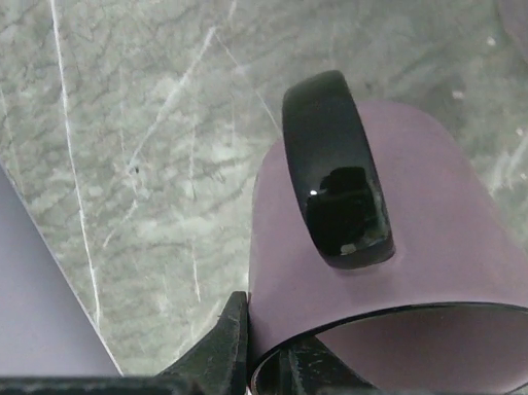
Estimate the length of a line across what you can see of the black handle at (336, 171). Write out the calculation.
Physical span ≈ 1.7 cm
Opposite edges: (294, 184), (372, 161)
Apparent span = √((372 − 294)² + (184 − 161)²) = 81 px
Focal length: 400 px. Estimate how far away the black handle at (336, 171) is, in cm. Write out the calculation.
Distance = focal length × physical span / apparent span = 400 × 1.7 / 81 = 8.4 cm
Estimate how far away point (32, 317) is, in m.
0.290
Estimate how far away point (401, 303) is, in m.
0.089
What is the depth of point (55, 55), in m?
0.209
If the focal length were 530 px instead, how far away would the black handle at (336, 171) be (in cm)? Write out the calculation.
Distance = focal length × physical span / apparent span = 530 × 1.7 / 81 = 11.1 cm
